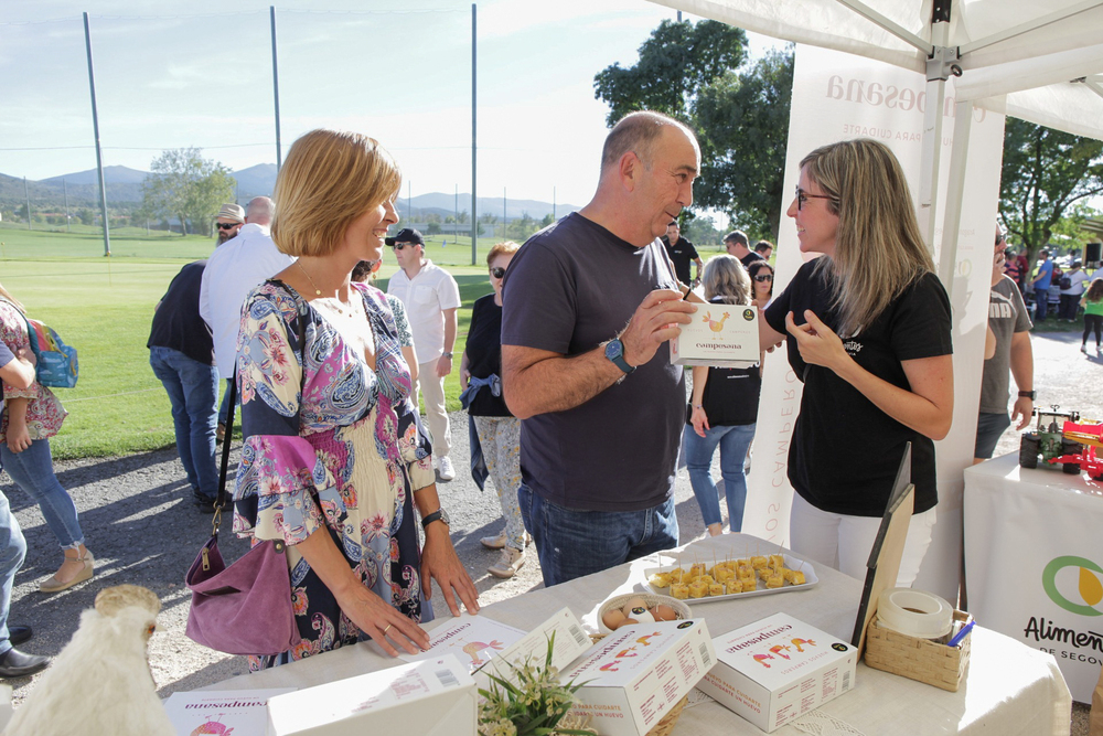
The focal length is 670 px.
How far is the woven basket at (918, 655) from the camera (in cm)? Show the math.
Endpoints: (865, 650), (970, 650)
True size ≈ 23.0 cm
Apparent size = 970 − 865 = 105 px
Distance = focal length × true size ÷ apparent size = 670 × 23.0 ÷ 105 = 146.8 cm
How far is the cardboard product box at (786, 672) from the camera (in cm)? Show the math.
Endpoints: (715, 637), (836, 697)
True size ≈ 28.0 cm
Apparent size = √((836 − 715)² + (697 − 637)²) = 135 px
Distance = focal length × true size ÷ apparent size = 670 × 28.0 ÷ 135 = 139.0 cm
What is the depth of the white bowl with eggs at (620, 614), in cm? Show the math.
Endpoints: (597, 621), (686, 604)
True size ≈ 21.0 cm
Apparent size = √((686 − 597)² + (621 − 604)²) = 91 px
Distance = focal length × true size ÷ apparent size = 670 × 21.0 ÷ 91 = 154.6 cm
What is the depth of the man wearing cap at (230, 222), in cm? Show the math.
Endpoints: (225, 203), (224, 242)
True size ≈ 33.3 cm
Apparent size = √((225 − 224)² + (242 − 203)²) = 39 px
Distance = focal length × true size ÷ apparent size = 670 × 33.3 ÷ 39 = 572.1 cm
